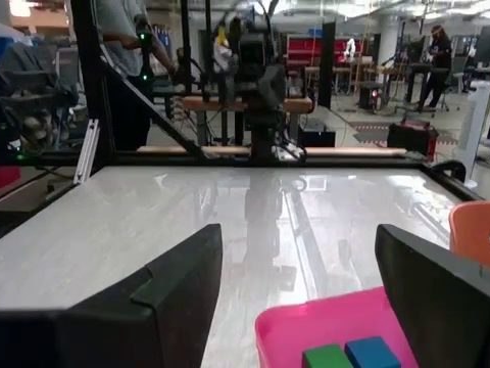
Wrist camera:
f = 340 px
In the wrist camera image, the vertical offset of the pink tray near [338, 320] from the gripper's pointing line is 12.6 centimetres down.
Horizontally, the pink tray is offset from the gripper to the right.
To be level with the pink tray, the gripper must still advance 10.5 centimetres.
